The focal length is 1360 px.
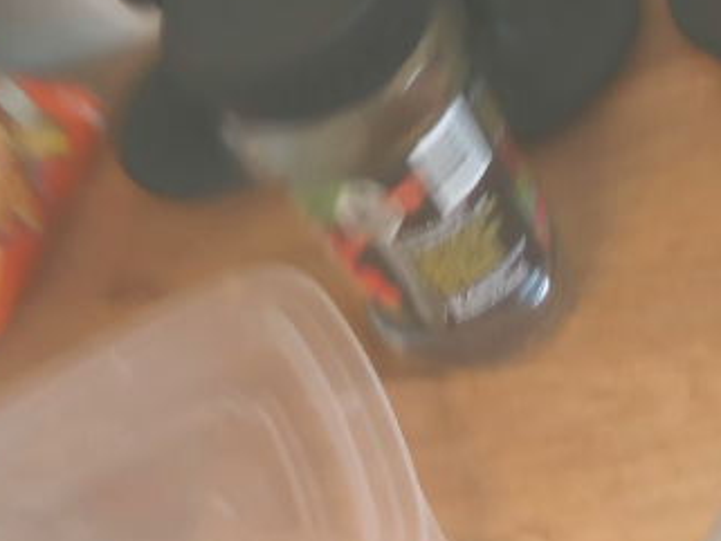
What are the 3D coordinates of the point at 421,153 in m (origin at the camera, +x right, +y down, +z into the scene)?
(0.015, -0.029, 0.340)

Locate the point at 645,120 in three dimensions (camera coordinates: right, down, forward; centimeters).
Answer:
(9.2, -4.9, 44.5)

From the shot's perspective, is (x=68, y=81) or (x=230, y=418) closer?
(x=230, y=418)

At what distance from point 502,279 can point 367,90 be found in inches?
3.57

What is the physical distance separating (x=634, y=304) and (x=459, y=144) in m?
0.092

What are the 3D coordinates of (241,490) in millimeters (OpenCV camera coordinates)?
(-36, 66, 411)

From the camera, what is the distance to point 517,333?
16.14 inches

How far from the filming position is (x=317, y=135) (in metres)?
0.329

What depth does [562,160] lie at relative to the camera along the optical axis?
447 millimetres

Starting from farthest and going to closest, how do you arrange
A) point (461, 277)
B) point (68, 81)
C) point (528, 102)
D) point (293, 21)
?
point (68, 81)
point (528, 102)
point (461, 277)
point (293, 21)

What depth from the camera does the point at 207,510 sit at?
0.411m

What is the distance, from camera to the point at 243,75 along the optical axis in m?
0.310

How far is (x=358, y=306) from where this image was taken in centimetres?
43.8

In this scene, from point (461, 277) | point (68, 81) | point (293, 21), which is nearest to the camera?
point (293, 21)

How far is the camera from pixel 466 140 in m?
0.348

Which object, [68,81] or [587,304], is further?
[68,81]

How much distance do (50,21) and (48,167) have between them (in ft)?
0.339

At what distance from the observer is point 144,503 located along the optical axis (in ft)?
1.378

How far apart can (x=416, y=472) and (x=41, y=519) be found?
0.121 metres

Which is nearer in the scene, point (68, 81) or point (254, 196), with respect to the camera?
point (254, 196)

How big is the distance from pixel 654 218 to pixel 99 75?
11.28 inches

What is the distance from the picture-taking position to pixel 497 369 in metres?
0.410

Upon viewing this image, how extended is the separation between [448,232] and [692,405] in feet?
0.278
